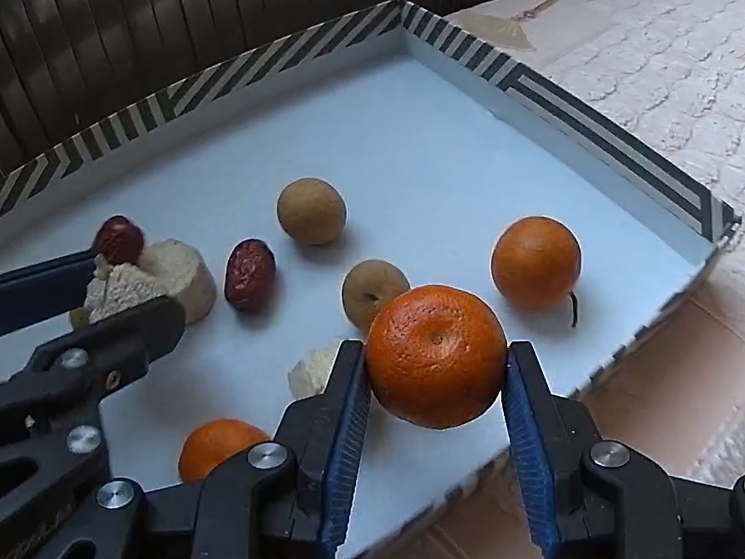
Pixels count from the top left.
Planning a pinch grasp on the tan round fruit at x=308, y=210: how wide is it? 1 in
